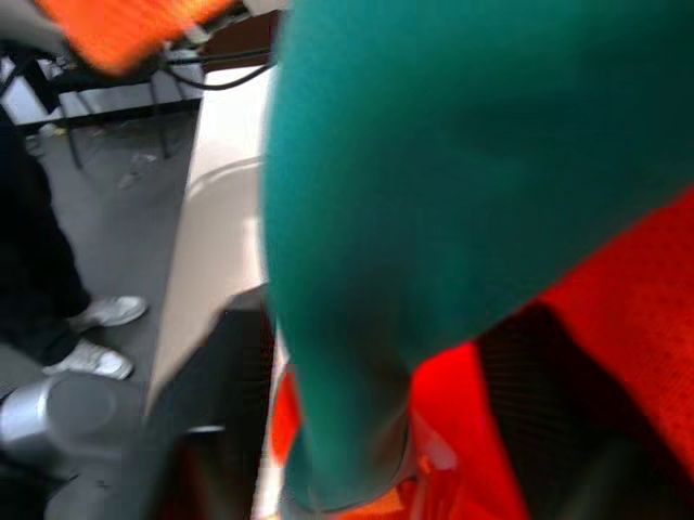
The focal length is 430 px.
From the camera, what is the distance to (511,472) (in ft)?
0.235

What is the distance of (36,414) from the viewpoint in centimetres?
32.7

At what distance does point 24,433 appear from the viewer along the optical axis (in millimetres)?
320

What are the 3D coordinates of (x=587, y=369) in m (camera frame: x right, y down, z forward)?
(0.039, 0.017, 0.066)

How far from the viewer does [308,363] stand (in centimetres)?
7.3

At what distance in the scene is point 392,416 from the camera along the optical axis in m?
0.084

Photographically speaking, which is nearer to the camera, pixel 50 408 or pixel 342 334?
pixel 342 334

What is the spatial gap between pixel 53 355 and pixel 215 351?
3.757 feet

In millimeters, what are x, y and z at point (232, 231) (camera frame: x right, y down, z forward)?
(-92, -26, 362)

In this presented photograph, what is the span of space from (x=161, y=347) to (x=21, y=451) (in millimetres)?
153

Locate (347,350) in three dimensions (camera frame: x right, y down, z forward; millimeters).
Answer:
(1, 15, 70)

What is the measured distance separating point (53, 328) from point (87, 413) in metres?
0.755

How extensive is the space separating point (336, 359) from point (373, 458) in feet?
0.131

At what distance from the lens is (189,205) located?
39.9 cm

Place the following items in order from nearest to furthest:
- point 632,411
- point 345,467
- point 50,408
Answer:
point 632,411 < point 345,467 < point 50,408

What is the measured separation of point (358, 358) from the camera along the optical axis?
0.232 ft

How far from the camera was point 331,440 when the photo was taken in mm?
87

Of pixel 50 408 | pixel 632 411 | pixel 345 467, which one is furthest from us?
pixel 50 408

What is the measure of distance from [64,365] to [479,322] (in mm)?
1171

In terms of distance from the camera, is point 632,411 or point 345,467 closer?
point 632,411

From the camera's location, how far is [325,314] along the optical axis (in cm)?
6.7

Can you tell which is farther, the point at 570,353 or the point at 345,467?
the point at 345,467
